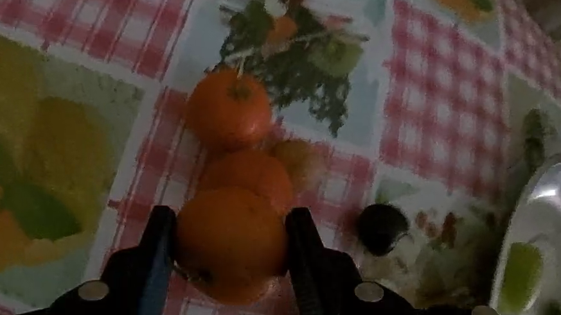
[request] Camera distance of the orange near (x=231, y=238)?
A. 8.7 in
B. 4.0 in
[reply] B
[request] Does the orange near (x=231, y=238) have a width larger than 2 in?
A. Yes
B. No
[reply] B
